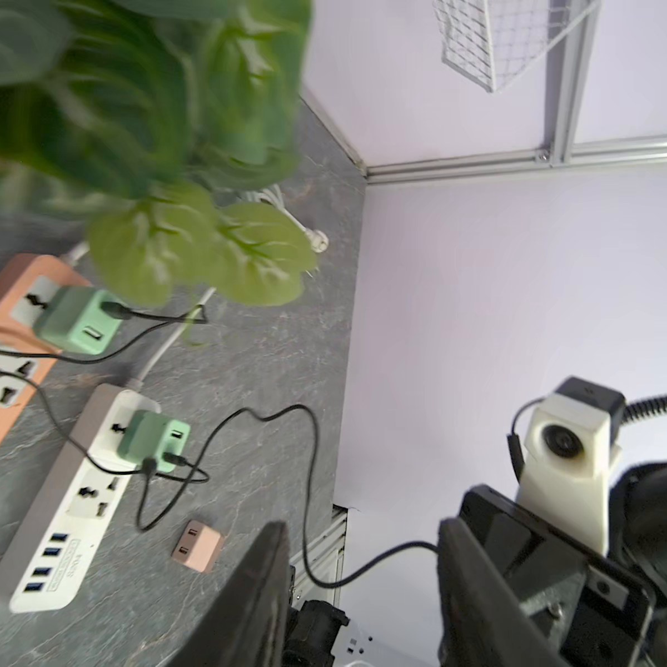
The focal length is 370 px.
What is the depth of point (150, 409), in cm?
34.6
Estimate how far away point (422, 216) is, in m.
0.837
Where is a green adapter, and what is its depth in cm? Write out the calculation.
Pixel: (75, 325)
Edges: (48, 303), (114, 334)
Size in pixels = √((114 − 48)² + (334 − 303)²) = 73 px
Physical size ≈ 5.0 cm
Depth = focal length × physical size / size in pixels = 370 × 5.0 / 73 = 25.3 cm
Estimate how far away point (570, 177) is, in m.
0.728
